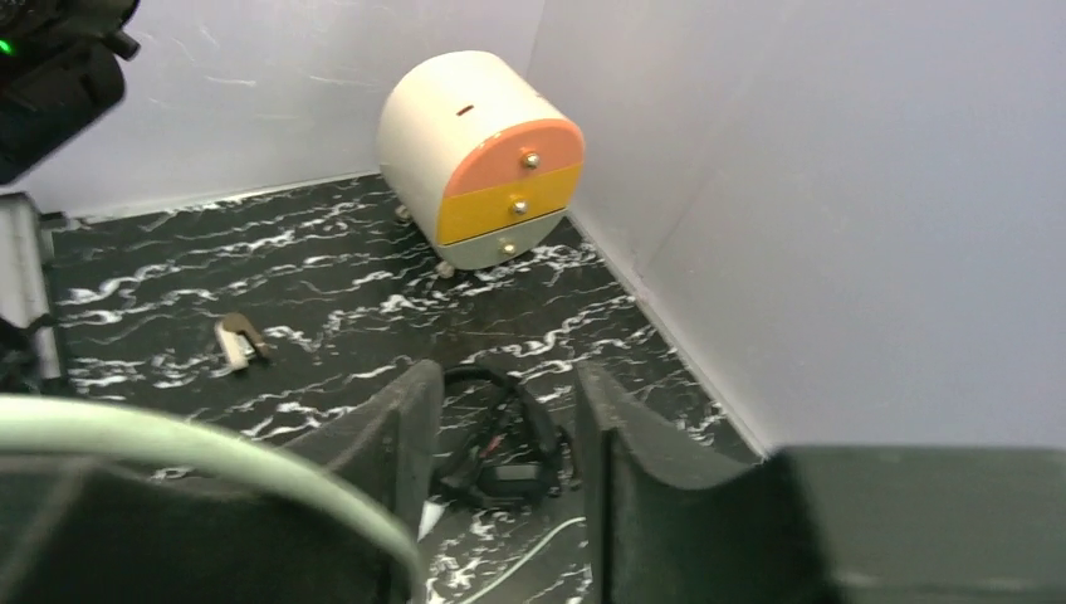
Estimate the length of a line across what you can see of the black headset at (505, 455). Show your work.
True size ≈ 15.3 cm
Edges: (505, 374), (505, 507)
Apparent size = 507 − 374 = 133 px
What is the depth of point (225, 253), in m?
0.721
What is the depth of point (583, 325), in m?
0.800
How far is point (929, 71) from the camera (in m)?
0.503
